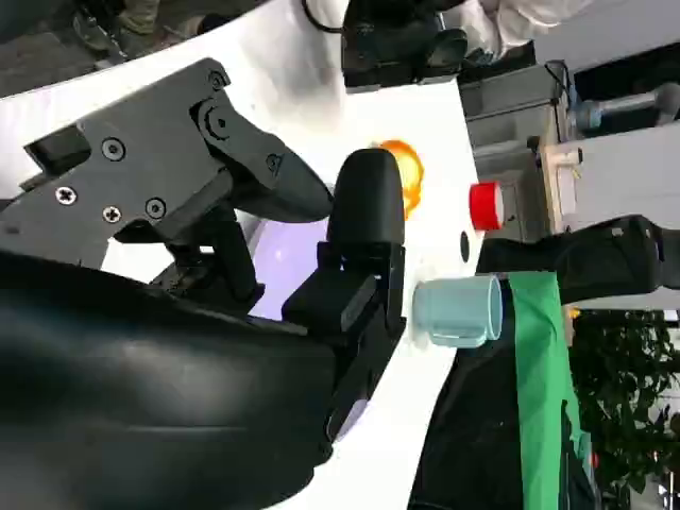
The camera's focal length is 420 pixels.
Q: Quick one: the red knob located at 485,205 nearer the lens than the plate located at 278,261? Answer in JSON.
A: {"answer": false}
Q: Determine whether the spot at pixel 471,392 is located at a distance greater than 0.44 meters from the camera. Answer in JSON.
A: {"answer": true}
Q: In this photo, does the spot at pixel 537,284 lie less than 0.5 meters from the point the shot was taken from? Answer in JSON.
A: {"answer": false}
